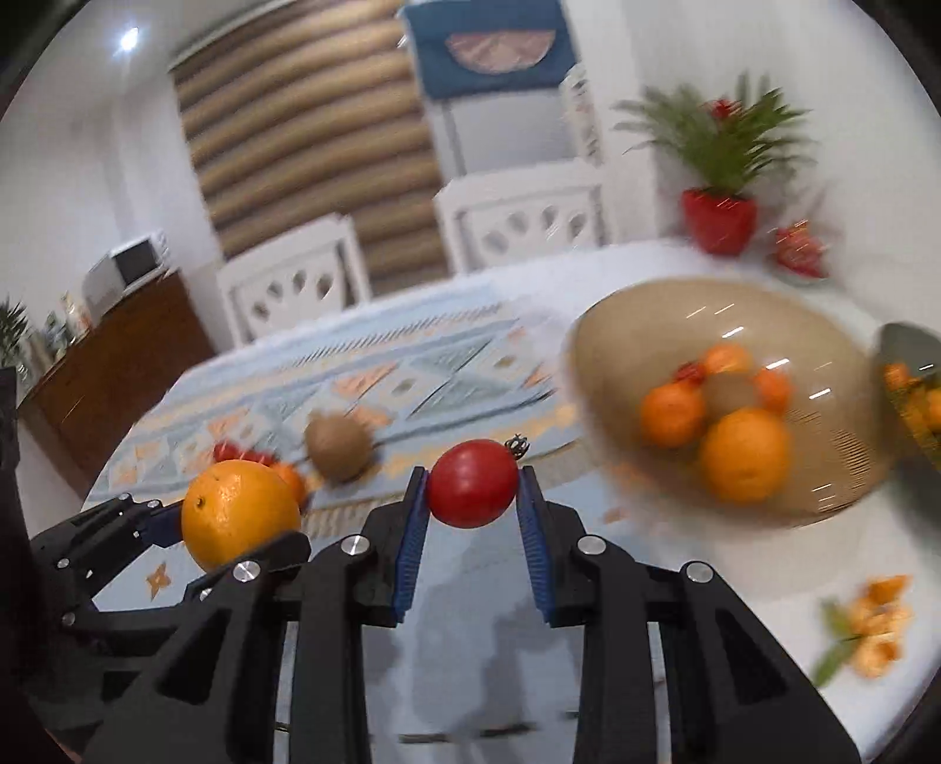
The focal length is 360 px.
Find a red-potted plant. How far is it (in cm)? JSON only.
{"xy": [719, 218], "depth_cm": 44.9}
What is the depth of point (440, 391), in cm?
33.4
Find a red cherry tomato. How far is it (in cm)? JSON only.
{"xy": [472, 482], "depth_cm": 10.8}
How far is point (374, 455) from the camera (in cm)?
28.9
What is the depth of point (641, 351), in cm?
29.8
